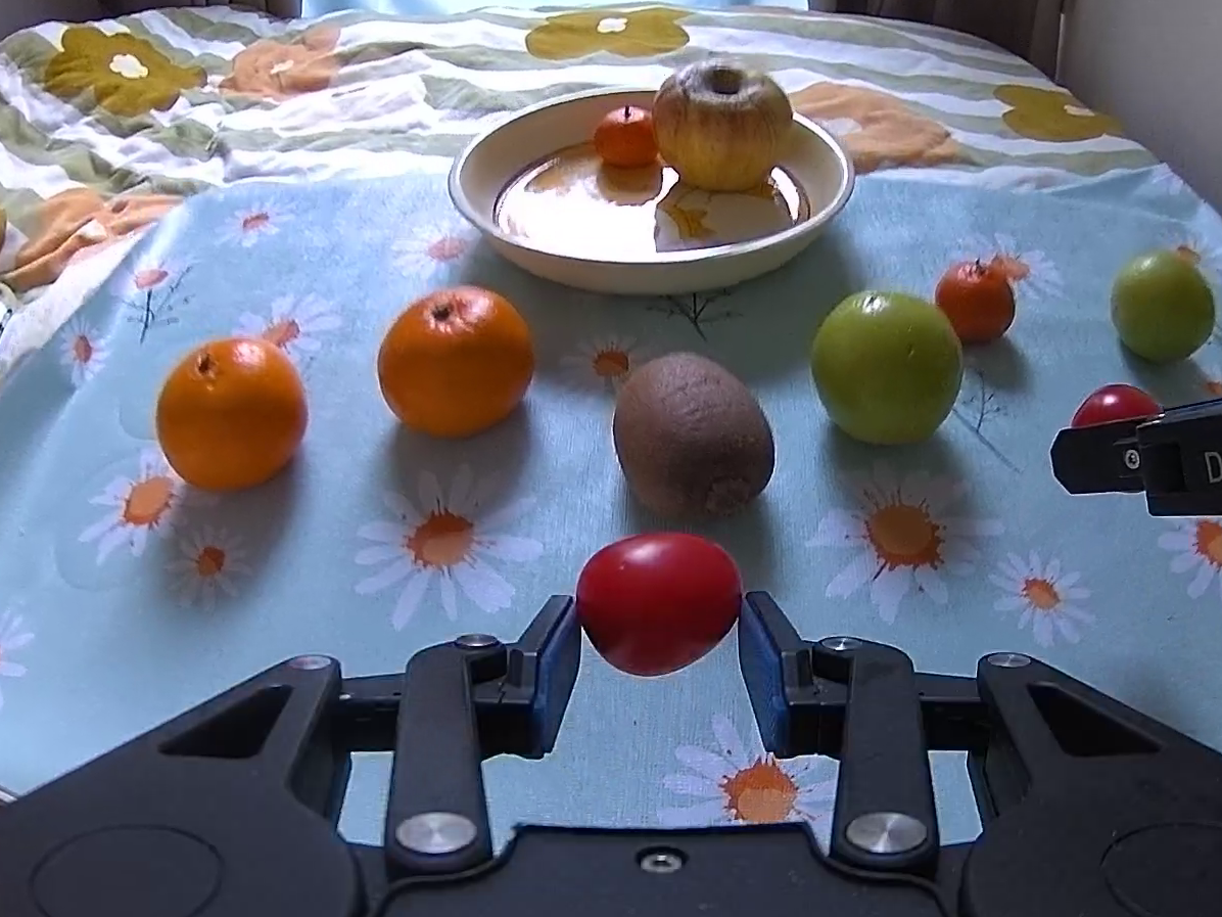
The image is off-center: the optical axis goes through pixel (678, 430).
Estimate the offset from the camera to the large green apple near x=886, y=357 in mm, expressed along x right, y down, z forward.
[75, -28, 247]
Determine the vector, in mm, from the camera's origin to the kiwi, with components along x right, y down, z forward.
[10, -1, 231]
